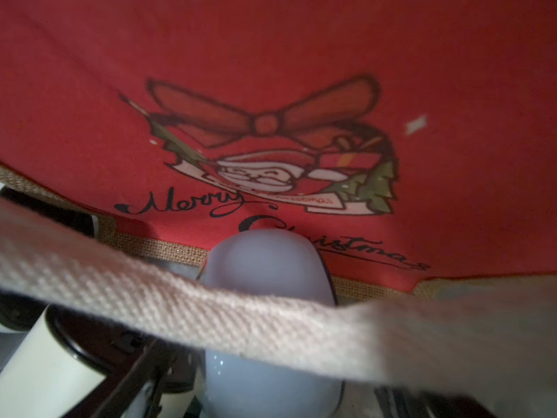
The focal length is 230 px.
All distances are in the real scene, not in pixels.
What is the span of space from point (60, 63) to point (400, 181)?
10.8 centimetres

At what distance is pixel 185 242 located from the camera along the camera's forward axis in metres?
0.181

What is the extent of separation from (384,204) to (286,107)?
6.0 centimetres

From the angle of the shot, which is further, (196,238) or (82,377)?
(196,238)

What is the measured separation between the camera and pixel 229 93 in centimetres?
6.0

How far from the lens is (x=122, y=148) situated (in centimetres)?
9.4

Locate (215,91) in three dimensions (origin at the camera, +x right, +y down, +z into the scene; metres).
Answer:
(-0.016, -0.028, 0.060)

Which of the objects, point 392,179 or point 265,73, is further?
point 392,179

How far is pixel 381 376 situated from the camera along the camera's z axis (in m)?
0.066

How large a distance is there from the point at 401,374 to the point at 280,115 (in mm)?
74

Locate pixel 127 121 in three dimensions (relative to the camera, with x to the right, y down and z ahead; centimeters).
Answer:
(-5.2, -2.8, 7.9)

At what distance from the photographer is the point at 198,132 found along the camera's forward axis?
2.96 inches

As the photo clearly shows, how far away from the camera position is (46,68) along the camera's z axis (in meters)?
0.063

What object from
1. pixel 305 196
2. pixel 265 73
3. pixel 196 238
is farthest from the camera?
pixel 196 238

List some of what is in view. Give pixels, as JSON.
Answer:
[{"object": "drooping white handle", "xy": [191, 300]}, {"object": "pale lavender alarm clock", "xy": [264, 275]}]

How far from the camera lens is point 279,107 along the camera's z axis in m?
0.062

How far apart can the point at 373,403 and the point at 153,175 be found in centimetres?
19.6

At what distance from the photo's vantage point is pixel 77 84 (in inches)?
2.66
